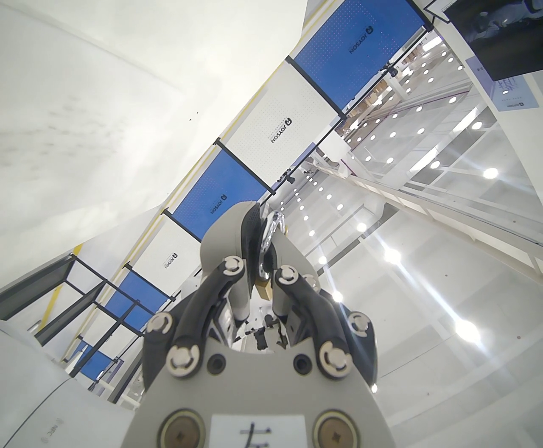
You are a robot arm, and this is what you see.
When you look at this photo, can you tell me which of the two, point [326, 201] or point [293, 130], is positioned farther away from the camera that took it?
For point [326, 201] versus point [293, 130], the deeper object is point [326, 201].

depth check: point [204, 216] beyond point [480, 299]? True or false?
false

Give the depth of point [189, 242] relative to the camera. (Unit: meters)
The range from the camera to point [189, 242] is 4.08 m.

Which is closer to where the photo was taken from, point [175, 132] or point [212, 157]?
Looking at point [175, 132] and point [212, 157], the camera sits closer to point [175, 132].

